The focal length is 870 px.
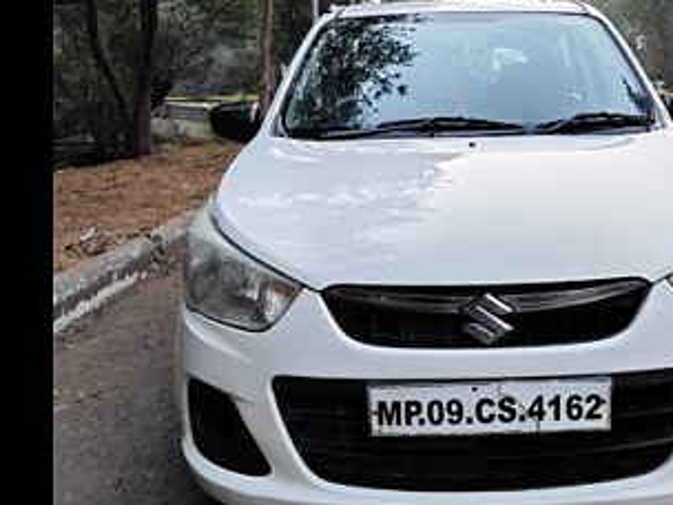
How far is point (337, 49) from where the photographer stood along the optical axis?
11.0ft

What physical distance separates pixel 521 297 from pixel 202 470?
861 mm

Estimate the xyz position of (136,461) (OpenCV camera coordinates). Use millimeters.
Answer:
(-618, 651, 2867)

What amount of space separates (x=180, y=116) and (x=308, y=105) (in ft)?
89.4

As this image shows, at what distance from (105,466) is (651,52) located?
51.7 meters

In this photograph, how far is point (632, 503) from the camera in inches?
72.8

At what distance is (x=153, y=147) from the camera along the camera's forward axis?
47.3 feet

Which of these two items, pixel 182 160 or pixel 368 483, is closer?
pixel 368 483

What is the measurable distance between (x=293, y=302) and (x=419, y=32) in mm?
1711

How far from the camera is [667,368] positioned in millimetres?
1826

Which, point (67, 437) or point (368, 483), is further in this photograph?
point (67, 437)

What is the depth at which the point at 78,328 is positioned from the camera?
172 inches

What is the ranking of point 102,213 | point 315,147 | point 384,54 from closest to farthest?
1. point 315,147
2. point 384,54
3. point 102,213

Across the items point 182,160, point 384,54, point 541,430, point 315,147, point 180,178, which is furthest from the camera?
point 182,160

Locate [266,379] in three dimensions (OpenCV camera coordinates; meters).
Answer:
(-0.15, 0.28, 1.96)

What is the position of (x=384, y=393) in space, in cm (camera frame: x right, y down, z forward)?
(10, 30, 186)

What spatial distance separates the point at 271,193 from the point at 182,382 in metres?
0.53

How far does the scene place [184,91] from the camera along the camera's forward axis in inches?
1520

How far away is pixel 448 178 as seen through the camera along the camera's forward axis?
228 cm

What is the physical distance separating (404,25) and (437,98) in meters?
0.58

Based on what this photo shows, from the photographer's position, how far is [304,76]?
10.7ft

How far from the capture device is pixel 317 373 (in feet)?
6.25

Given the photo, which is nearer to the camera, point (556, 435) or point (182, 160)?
point (556, 435)
